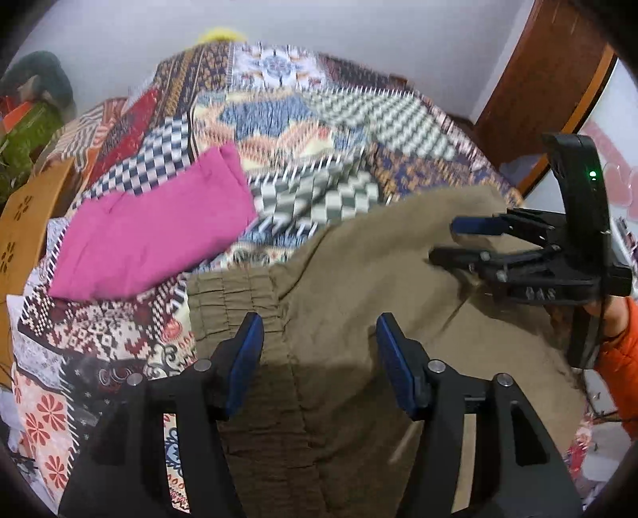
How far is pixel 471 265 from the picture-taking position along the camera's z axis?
142mm

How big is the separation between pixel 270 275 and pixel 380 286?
6.5 centimetres

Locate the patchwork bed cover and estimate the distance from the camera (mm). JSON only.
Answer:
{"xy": [286, 103], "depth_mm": 287}

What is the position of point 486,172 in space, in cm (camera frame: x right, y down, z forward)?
(27.7, -14.1, 32.4)

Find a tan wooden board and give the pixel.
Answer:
[28, 207]

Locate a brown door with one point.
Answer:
(546, 71)

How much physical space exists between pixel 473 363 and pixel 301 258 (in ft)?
0.425

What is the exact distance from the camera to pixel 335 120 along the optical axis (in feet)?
0.882

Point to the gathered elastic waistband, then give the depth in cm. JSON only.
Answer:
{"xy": [231, 295], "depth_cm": 12.7}

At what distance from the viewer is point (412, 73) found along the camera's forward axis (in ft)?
4.203

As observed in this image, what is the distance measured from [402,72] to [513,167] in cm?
103.5

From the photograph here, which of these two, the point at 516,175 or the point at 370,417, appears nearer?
the point at 370,417

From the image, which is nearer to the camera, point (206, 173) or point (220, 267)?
point (220, 267)

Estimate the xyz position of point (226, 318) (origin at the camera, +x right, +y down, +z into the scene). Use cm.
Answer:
(-4.9, 3.3, 11.9)

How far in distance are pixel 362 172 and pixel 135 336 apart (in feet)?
0.892

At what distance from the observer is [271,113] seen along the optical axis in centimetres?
26.6

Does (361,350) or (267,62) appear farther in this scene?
(267,62)

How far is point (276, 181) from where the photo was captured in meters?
0.247

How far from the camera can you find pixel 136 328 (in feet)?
0.499

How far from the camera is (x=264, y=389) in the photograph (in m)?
0.093

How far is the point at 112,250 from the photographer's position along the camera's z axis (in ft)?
0.610
